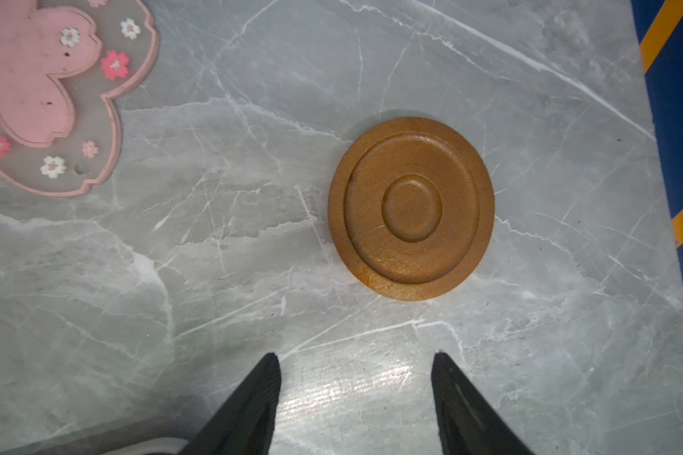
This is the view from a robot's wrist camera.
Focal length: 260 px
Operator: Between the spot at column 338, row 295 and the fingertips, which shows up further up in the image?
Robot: the spot at column 338, row 295
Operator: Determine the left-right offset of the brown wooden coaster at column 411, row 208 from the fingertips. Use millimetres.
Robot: 38 mm right
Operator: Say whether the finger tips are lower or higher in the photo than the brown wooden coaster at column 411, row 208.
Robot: lower
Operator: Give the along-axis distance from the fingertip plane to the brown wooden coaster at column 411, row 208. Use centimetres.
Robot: 8.9 cm
